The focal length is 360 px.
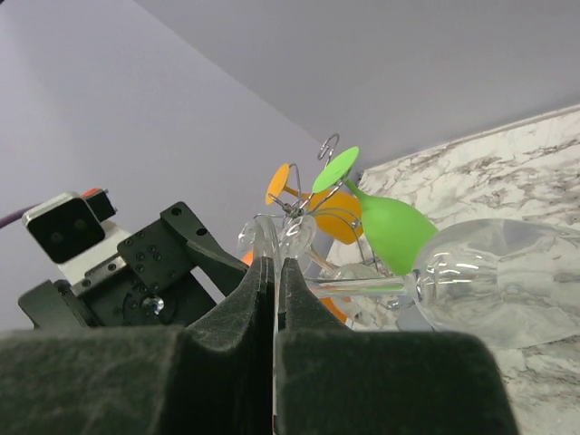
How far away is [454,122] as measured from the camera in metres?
0.784

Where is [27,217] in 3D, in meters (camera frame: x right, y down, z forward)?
(-0.184, -0.002, 0.243)

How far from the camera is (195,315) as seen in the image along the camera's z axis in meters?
0.266

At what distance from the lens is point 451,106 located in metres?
0.744

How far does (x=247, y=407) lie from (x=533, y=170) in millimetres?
707

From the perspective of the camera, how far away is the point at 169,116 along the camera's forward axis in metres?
0.871

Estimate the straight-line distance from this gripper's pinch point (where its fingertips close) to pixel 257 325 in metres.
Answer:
0.069

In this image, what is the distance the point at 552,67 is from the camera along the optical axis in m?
0.583

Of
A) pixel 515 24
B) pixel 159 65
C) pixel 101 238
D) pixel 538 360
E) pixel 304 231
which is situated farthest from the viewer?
pixel 159 65

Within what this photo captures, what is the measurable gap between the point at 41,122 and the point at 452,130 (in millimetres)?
899

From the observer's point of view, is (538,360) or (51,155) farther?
(51,155)

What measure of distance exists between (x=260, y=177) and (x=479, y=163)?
1.744 ft

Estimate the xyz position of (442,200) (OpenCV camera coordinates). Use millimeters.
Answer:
(317, -41, 750)

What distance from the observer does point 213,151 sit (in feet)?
2.995

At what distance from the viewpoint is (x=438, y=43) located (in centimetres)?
62.8

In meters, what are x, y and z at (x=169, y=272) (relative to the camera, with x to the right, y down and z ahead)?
(-0.092, 0.039, 0.264)

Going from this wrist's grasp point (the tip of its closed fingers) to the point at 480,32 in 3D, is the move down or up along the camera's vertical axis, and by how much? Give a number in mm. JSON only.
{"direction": "up", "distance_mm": 330}

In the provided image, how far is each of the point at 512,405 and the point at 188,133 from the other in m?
0.832

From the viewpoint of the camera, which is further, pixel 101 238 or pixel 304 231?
pixel 304 231

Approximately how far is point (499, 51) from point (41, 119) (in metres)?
0.898

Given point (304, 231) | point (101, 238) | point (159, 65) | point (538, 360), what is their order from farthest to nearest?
1. point (159, 65)
2. point (538, 360)
3. point (304, 231)
4. point (101, 238)

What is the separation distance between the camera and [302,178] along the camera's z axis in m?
1.034

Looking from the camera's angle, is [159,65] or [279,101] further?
[279,101]

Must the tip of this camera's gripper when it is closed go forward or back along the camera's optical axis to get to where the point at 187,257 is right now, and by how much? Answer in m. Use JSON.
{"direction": "forward", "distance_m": 0.123}

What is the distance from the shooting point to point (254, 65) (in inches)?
35.08

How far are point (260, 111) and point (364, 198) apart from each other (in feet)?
2.119

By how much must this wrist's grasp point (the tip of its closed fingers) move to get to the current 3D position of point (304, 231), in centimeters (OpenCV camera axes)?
(1.9, -0.7, 25.5)
